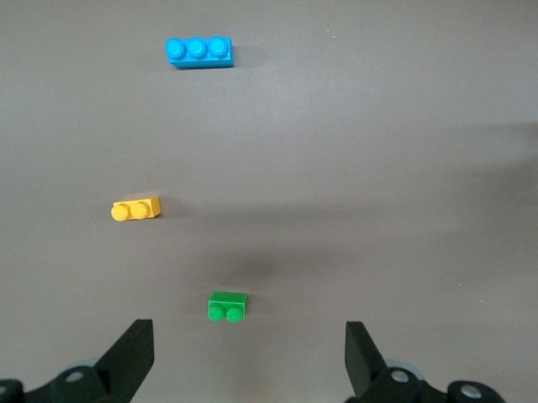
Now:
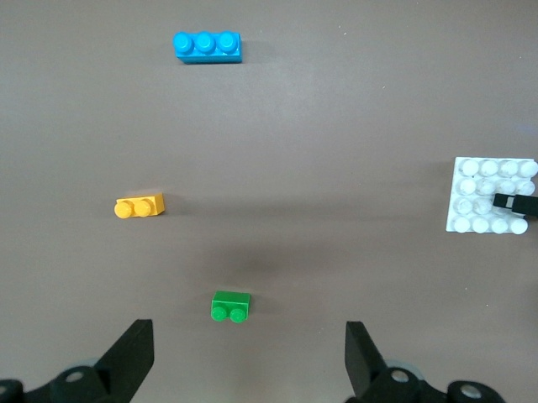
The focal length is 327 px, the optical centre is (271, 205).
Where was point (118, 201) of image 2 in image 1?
[115, 204]
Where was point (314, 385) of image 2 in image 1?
[312, 384]
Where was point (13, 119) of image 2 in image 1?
[11, 126]
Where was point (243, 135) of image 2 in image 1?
[236, 137]
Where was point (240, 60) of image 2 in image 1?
[232, 65]
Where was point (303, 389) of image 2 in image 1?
[302, 389]
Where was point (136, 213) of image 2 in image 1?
[133, 216]
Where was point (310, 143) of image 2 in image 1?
[302, 144]
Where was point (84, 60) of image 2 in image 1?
[80, 68]
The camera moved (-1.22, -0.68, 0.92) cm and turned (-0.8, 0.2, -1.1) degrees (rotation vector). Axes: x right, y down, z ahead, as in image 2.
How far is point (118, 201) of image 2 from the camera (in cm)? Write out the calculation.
Match in image 1: (115, 204)
Lens distortion: small
Corrected for the turn = (115, 204) rotated by (0.8, -0.2, 1.1) degrees = (114, 196)
Shift in y = 196 − 201 = -5 px, too small to triangulate
Depth by eye ≈ 52.1 cm
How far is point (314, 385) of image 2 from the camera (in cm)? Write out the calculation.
Match in image 1: (312, 384)
Lens distortion: small
Corrected for the turn = (312, 384) rotated by (0.8, -0.2, 1.1) degrees = (307, 379)
Shift in x = 307 − 314 = -7 px, too small to triangulate
Depth by eye ≈ 63.1 cm
